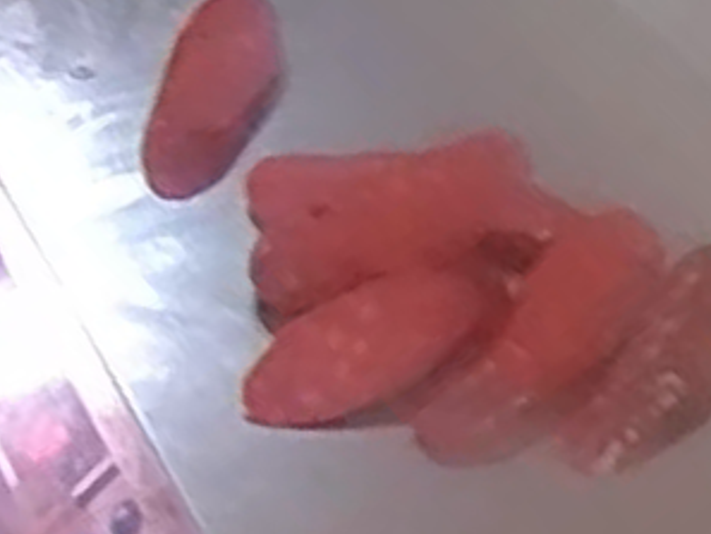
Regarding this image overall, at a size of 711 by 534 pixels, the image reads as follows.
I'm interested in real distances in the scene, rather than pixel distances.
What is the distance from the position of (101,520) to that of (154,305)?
76 mm

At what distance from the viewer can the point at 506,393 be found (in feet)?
1.685

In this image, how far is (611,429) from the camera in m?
0.508

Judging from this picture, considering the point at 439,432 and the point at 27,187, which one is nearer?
the point at 439,432

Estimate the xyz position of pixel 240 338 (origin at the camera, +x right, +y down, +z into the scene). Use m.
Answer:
(-0.038, 0.024, 0.547)

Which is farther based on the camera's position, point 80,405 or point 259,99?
point 259,99

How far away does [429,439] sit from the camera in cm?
51.3

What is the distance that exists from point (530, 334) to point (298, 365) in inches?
2.85

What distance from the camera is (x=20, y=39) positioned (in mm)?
639

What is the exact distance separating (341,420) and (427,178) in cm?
8.8

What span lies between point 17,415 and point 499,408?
16.6 centimetres

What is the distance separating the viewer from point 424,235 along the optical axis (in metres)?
0.549

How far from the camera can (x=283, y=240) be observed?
54.2 cm

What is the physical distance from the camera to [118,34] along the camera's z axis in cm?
63.4

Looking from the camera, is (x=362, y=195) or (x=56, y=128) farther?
(x=56, y=128)

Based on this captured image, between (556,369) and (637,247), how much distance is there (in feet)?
0.170

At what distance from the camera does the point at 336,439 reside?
20.06 inches

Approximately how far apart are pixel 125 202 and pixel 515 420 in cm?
16.1

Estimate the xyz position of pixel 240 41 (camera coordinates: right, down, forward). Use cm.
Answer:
(-4.3, -8.4, 62.1)

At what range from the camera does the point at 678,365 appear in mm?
516

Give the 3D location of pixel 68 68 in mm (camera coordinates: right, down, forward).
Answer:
(-110, -76, 629)
